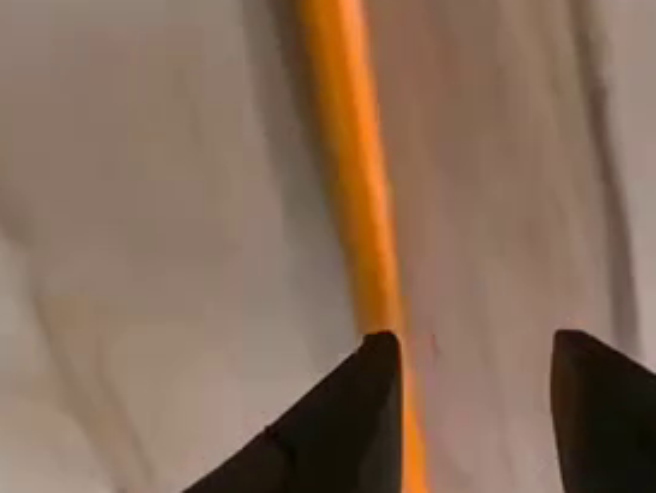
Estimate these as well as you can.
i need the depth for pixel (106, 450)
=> 141 mm.
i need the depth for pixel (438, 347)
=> 125 mm.
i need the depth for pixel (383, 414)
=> 79 mm.
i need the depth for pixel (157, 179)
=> 115 mm.
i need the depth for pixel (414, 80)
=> 105 mm.
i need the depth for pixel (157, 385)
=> 133 mm.
